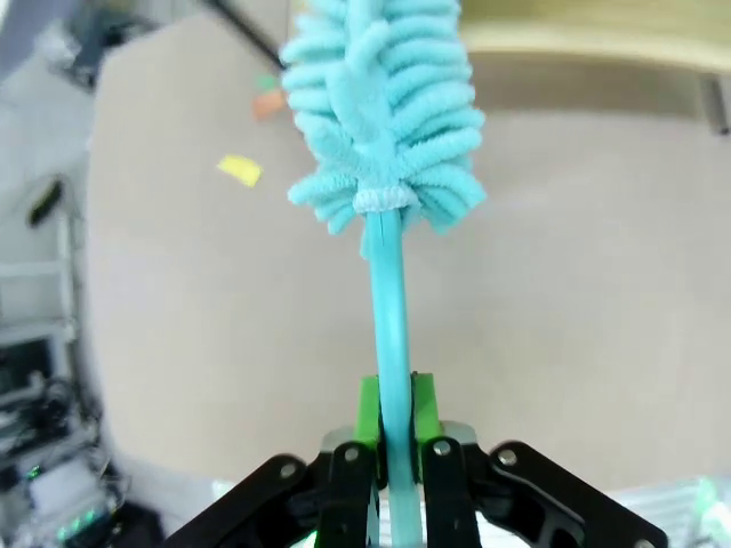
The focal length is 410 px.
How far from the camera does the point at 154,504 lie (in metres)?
1.549

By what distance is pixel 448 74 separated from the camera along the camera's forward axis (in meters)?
0.115

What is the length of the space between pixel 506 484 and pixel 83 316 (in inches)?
81.94

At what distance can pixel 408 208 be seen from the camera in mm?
122

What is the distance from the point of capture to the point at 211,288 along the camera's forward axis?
0.448 meters

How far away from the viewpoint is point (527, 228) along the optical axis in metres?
0.369

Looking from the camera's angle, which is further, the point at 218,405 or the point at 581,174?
the point at 218,405

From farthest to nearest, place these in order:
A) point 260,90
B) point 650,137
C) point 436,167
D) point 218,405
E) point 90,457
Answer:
point 90,457
point 218,405
point 260,90
point 650,137
point 436,167

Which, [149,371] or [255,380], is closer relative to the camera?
[255,380]

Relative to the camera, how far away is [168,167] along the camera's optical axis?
452 mm

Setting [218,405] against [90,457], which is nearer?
[218,405]

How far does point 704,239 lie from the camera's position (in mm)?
325

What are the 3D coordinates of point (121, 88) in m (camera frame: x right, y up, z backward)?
(-0.348, 0.271, -0.465)

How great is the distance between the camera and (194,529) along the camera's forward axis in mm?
81

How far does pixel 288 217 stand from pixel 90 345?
1.765m

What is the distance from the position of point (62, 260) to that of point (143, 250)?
1.669 meters

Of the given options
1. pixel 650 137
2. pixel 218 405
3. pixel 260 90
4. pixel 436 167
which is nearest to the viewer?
pixel 436 167

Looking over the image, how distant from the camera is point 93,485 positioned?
1.558 m

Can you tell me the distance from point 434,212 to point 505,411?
321 millimetres

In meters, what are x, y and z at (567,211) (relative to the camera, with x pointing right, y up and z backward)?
(0.187, 0.066, -0.359)

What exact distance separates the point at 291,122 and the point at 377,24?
332mm

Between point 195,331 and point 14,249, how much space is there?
229.7 centimetres

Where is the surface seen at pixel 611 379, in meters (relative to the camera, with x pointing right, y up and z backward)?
(0.243, -0.099, -0.360)
